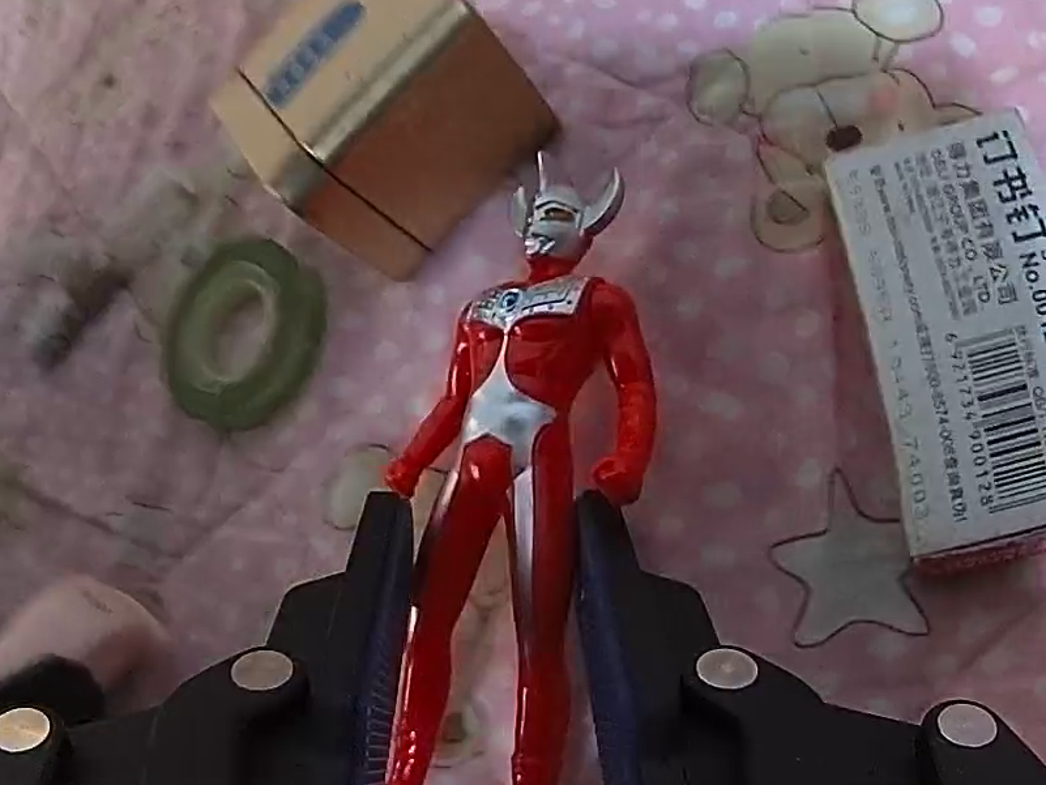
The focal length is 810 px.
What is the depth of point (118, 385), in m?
0.217
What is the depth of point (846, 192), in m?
0.123
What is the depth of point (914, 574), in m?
0.108
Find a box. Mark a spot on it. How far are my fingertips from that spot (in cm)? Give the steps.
Where the fingertips would meet: pixel (488, 528), depth ≈ 12.9 cm
Box: pixel (379, 110), depth ≈ 14.5 cm
Ahead = object depth - fingertip depth = 14.5 - 12.9 = 1.6 cm
Right of the fingertips ≈ -2.0 cm
Down from the fingertips ≈ -7.3 cm
Total distance = sqrt(ahead^2 + right^2 + down^2) = sqrt(1.6^2 + (-2.0)^2 + (-7.3)^2) = 7.7 cm
